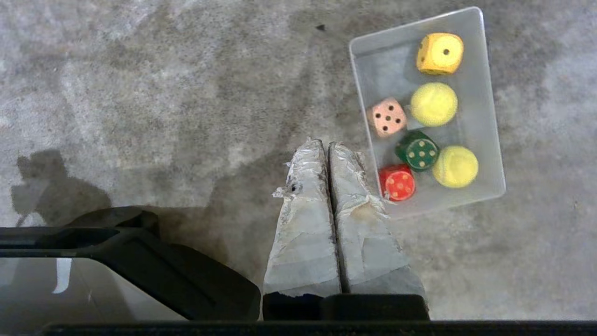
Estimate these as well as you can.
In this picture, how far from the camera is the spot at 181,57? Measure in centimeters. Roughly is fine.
49 centimeters or so.
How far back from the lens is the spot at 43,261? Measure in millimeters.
Close to 305 millimeters.
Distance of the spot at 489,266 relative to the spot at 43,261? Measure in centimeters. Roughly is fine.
I get 66 centimeters.
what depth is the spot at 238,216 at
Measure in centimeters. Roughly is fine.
It's roughly 54 centimeters from the lens.
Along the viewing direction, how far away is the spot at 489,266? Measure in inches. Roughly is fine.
Roughly 21 inches.
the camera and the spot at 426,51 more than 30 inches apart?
Nope.
